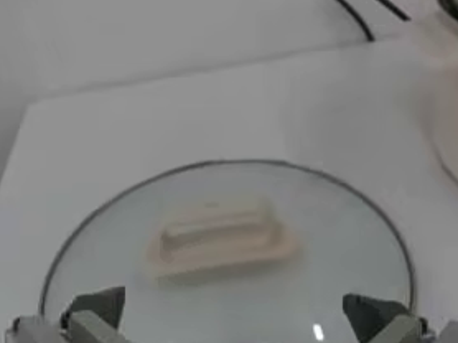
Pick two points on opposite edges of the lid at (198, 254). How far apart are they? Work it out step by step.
Physical size: about 28.4 cm
Endpoints: (58, 254), (407, 254)
Apparent size = 407 - 58 = 349 px
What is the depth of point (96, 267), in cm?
44.3
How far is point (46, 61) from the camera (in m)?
0.675
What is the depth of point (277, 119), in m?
0.590
